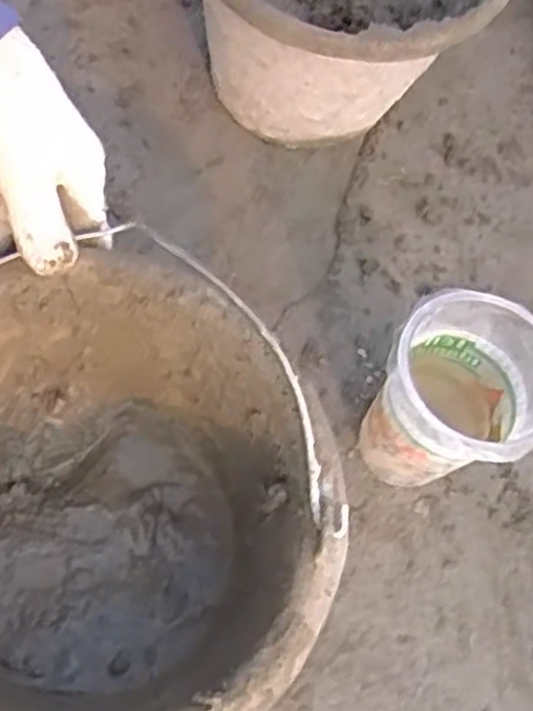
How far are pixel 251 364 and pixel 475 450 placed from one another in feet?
0.404

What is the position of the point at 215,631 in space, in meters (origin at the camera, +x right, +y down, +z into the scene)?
(-0.029, 0.150, 0.449)

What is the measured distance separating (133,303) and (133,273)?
0.021 metres

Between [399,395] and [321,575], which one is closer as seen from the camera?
[321,575]

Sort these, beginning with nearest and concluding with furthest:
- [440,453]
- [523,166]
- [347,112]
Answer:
[440,453], [347,112], [523,166]

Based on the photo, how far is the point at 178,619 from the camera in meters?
0.457

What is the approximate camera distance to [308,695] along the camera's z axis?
0.513 metres

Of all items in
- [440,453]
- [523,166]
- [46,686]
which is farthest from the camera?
[523,166]

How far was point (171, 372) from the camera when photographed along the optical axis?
0.479m

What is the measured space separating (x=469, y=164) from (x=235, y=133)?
0.203 meters

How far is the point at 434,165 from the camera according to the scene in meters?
0.707

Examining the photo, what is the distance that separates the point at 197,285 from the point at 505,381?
0.200 m

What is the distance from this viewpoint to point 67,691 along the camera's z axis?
42.5 cm

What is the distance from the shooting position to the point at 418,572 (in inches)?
21.94

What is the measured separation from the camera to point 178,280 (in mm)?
425

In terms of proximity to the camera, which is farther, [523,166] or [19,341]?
[523,166]

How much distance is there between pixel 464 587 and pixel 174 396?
229 millimetres

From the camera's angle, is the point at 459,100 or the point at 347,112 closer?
the point at 347,112

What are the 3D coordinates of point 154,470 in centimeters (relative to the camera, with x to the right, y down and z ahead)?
(-7.2, 7.2, 50.9)

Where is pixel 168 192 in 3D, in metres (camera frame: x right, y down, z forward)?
(-0.083, -0.137, 0.659)

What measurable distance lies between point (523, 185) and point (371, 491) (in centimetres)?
30.6

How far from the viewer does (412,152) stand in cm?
70.8

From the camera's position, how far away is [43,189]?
0.415 metres
